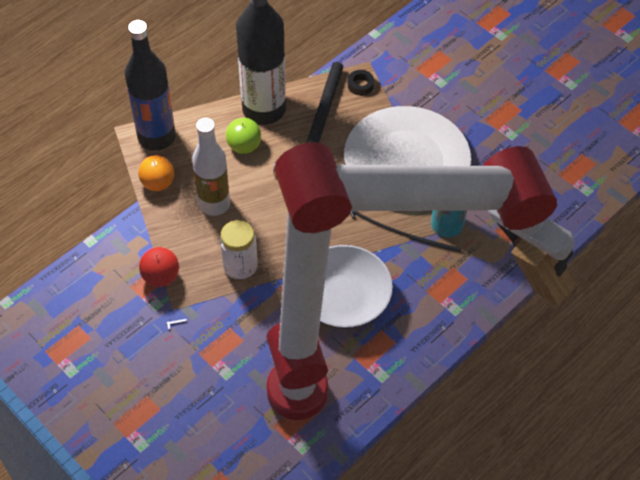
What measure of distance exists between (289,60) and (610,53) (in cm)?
127.3

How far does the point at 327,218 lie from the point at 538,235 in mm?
373

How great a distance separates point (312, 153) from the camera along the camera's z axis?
1.408m

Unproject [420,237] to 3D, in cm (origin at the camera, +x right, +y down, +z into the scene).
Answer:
(18.5, -0.5, 207.6)

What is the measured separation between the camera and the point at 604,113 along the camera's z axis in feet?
7.393

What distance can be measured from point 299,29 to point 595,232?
1617 mm

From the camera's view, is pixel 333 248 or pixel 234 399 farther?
pixel 333 248

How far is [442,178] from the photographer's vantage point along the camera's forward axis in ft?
4.808

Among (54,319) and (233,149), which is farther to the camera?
(233,149)

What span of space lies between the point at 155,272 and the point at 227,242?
0.140 metres

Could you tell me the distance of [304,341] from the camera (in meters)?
1.697

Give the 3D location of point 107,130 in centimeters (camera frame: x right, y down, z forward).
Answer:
(-61.2, -31.5, 324.1)

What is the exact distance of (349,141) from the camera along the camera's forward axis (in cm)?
218.6

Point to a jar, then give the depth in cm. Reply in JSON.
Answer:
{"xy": [238, 249], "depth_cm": 194.5}

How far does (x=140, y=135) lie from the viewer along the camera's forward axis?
2.164 m

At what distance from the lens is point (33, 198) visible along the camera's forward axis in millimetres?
3107

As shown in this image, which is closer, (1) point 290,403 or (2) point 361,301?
(1) point 290,403

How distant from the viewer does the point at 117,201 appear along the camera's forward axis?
3104 millimetres
